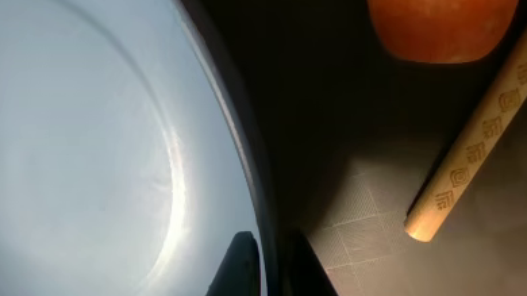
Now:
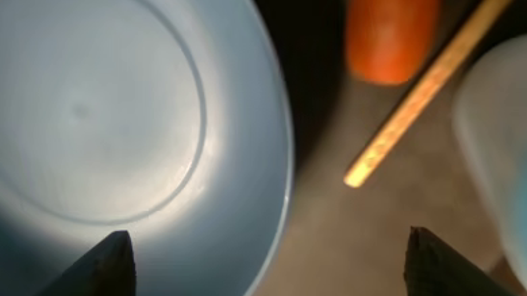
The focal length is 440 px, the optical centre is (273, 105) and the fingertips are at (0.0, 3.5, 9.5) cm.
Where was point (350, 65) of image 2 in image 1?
[382, 42]
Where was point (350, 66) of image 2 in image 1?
[382, 44]
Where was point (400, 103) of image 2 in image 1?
[484, 96]
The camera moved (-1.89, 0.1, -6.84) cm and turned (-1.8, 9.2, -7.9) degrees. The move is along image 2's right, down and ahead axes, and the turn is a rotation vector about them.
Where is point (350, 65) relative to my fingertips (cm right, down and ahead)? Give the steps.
In image 1: (382, 42)
Lens distortion: small
With the camera's turn undone = (382, 42) rotated by (1.8, -9.2, 7.9) degrees = (318, 40)
Shift in x = 318 - 350 = -32 px
Pixels from centre = 318 - 273 = 45 px
Depth = (focal length * move right - pixels from centre * move ahead) / shift = (440 * (-1.89) - 45 * (-6.84)) / (-32) = (-831.6 - (-307.8)) / (-32) = -523.8 / (-32) = 16.4 cm
Right of the camera = (x - centre x) * depth / focal length = (350 - 273) * 16.4 / 440 = 2.9 cm
Down from the camera = (y - centre y) * depth / focal length = (65 - 105) * 16.4 / 440 = -1.5 cm
Offset = (right, down, depth) - fingertips = (2.9, -1.5, 16.4) - (0.0, 3.5, 9.5) = (2.9, -5.0, 6.9) cm
Between the fingers? no
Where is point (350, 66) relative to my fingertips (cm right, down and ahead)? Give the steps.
In image 1: (382, 44)
Lens distortion: small
With the camera's turn undone = (382, 44) rotated by (1.8, -9.2, 7.9) degrees = (318, 42)
Shift in x = 318 - 350 = -32 px
Pixels from centre = 318 - 273 = 45 px
Depth = (focal length * move right - pixels from centre * move ahead) / shift = (440 * (-1.89) - 45 * (-6.84)) / (-32) = (-831.6 - (-307.8)) / (-32) = -523.8 / (-32) = 16.4 cm
Right of the camera = (x - centre x) * depth / focal length = (350 - 273) * 16.4 / 440 = 2.9 cm
Down from the camera = (y - centre y) * depth / focal length = (66 - 105) * 16.4 / 440 = -1.5 cm
Offset = (right, down, depth) - fingertips = (2.9, -1.5, 16.4) - (0.0, 3.5, 9.5) = (2.9, -5.0, 6.9) cm
Between the fingers? no
